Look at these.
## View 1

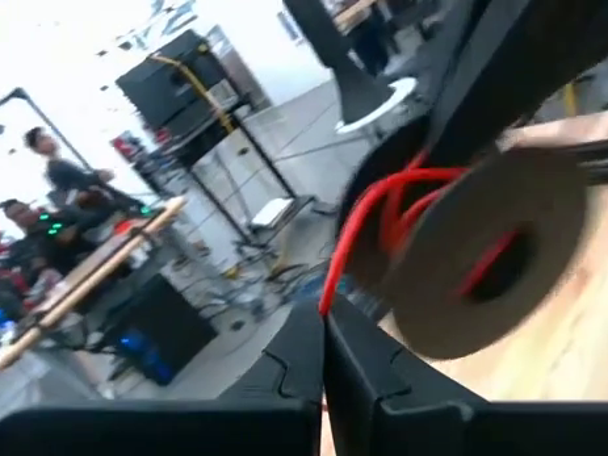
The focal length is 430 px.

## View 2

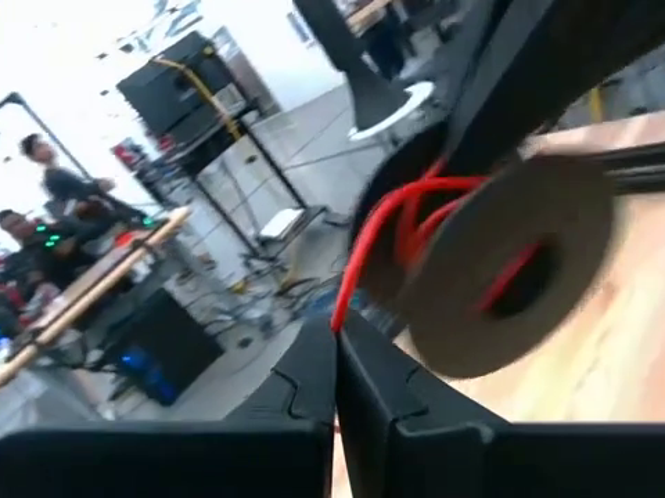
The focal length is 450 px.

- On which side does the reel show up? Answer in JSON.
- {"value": "right"}
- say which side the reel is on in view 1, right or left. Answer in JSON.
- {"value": "right"}
